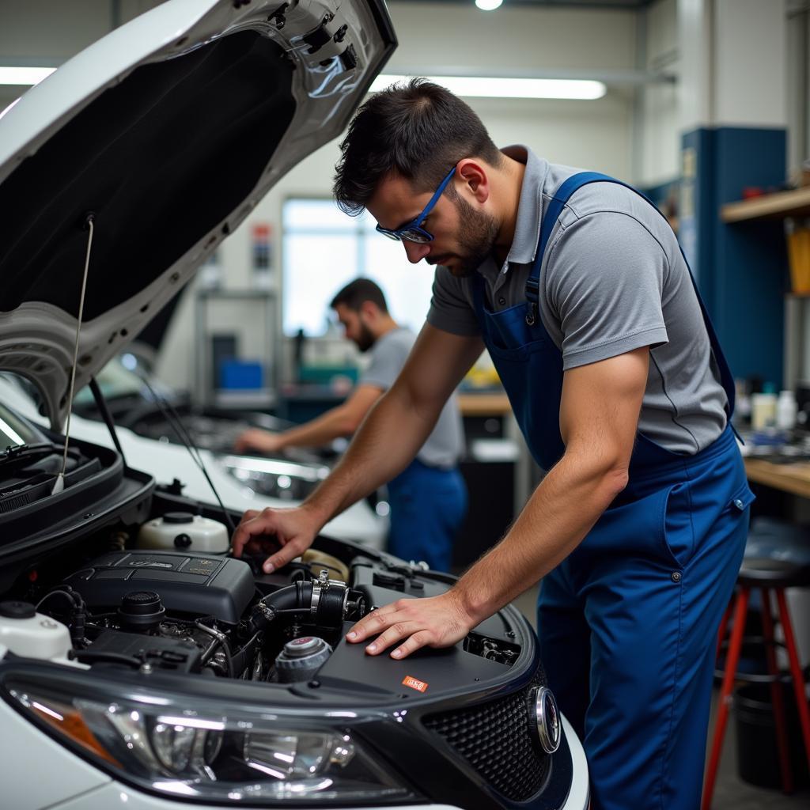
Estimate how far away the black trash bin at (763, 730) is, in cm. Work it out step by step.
Opposite edges: (767, 682), (775, 789)
Actual size ≈ 31.7 cm
Size in the image = sqrt((775 - 767)^2 + (789 - 682)^2) = 107 px
Focal length ≈ 900 px
Depth = focal length * actual size / size in the image = 900 * 31.7 / 107 = 266.6 cm
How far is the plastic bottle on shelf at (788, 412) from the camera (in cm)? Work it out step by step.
Opposite edges: (786, 390), (786, 430)
Actual size ≈ 17.0 cm
Size in the image = 430 - 390 = 40 px
Depth = focal length * actual size / size in the image = 900 * 17.0 / 40 = 382.5 cm
